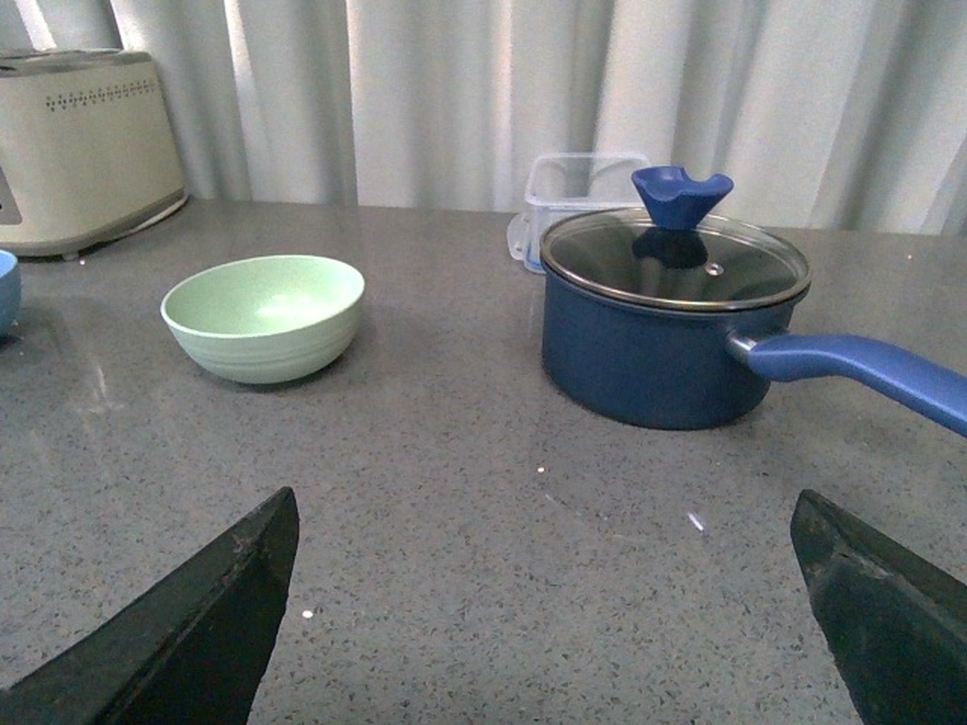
If a printed copy of the photo were rotated by 180 degrees once, where would the dark blue pot at (x=676, y=317) be, right or left?
Answer:
left
If you stood behind the camera looking the way it points, which hand would be on the side of the green bowl at (x=265, y=316): left or right?
Answer:
left
